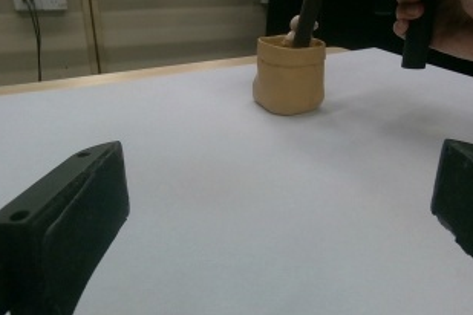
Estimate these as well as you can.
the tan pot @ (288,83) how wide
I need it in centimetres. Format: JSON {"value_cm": 7.5}
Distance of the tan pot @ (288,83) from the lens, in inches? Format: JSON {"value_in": 14.1}
